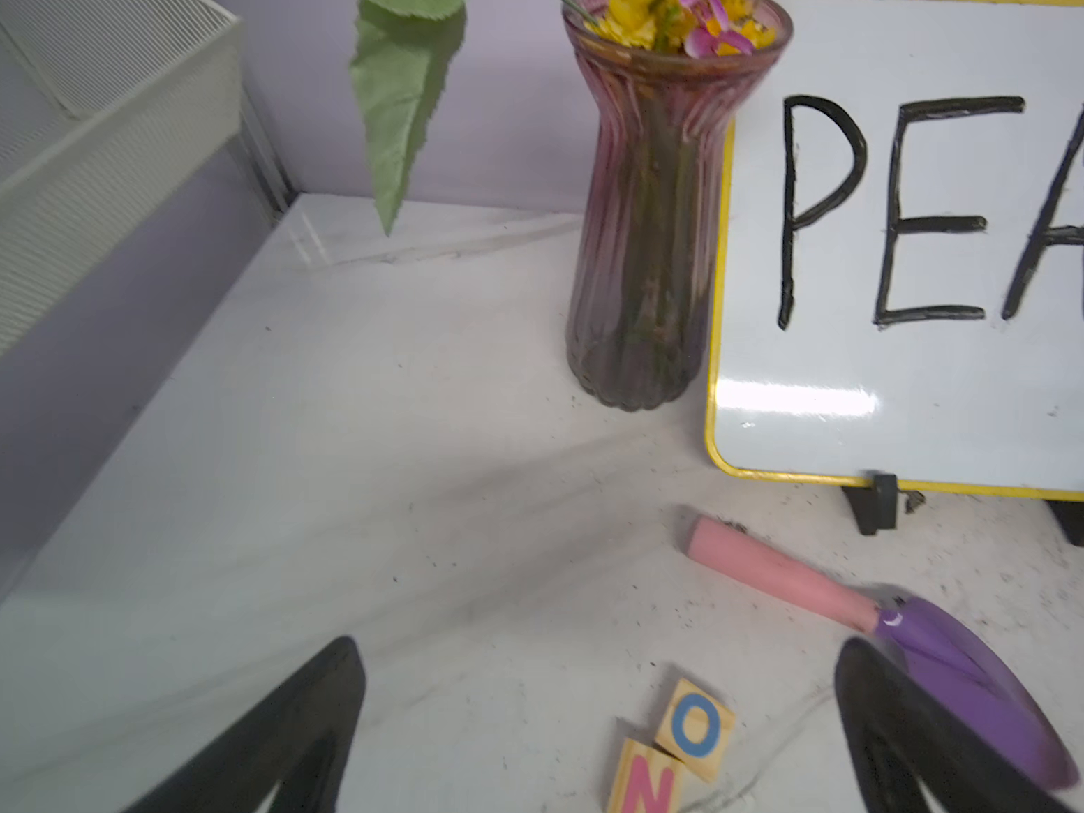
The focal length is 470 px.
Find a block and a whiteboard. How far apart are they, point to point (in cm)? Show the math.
Block: pixel (697, 723), depth ~ 22.7 cm
Whiteboard: pixel (1023, 403), depth ~ 28.8 cm
Gap across the image ~ 25.7 cm
Depth gap = 28.8 - 22.7 = 6.1 cm
Distance = sqrt(gap across the image**2 + depth gap**2) = sqrt(25.7**2 + 6.1**2) = 26.4 cm
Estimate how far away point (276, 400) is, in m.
0.343
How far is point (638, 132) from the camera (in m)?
0.216
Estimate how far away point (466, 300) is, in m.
0.413
